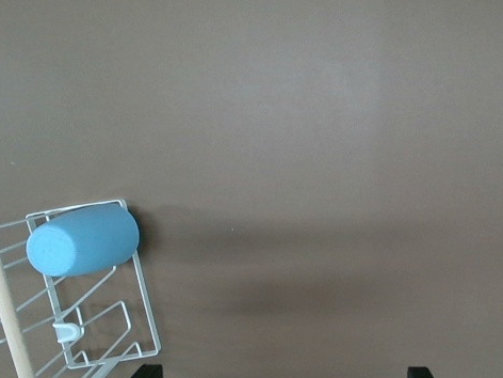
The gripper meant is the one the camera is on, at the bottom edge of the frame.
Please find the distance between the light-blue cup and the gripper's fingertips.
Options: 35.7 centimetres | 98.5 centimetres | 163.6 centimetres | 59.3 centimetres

35.7 centimetres

